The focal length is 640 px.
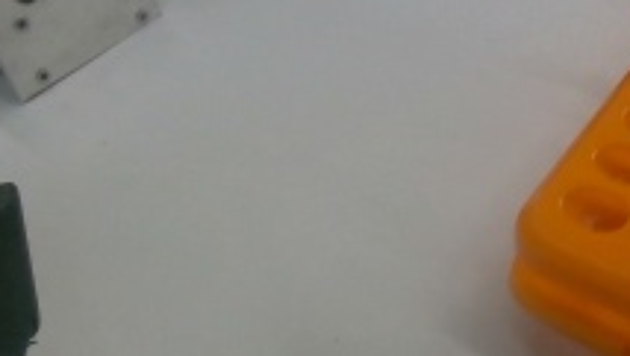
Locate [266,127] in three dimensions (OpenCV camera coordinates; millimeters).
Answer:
(-23, -23, 301)

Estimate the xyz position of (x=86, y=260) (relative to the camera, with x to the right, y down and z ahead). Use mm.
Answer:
(-91, 33, 251)

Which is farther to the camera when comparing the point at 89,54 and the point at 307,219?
the point at 89,54

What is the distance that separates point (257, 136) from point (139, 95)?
0.075 meters

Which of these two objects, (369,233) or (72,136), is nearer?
(369,233)

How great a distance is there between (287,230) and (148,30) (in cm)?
18.4

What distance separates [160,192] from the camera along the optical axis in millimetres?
276

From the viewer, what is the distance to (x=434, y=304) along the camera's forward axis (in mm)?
223

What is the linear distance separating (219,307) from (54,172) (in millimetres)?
117

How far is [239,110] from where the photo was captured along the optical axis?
313 mm

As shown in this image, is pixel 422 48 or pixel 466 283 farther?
pixel 422 48

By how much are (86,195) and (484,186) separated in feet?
0.558

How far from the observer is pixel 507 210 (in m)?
0.252

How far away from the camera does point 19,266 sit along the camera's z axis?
82 millimetres

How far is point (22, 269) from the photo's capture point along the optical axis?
3.23 inches

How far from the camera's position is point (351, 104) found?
0.309 m

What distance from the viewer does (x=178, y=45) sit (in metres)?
0.360

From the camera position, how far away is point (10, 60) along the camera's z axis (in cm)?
32.0

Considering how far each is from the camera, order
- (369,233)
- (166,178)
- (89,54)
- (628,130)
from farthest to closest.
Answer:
(89,54), (166,178), (369,233), (628,130)

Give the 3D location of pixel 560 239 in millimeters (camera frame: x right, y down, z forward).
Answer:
(69, 17, 179)

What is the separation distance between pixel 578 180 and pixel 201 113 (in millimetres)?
184

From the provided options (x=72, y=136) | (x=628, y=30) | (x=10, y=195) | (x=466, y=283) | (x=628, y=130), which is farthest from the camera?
(x=628, y=30)

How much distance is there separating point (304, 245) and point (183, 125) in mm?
100
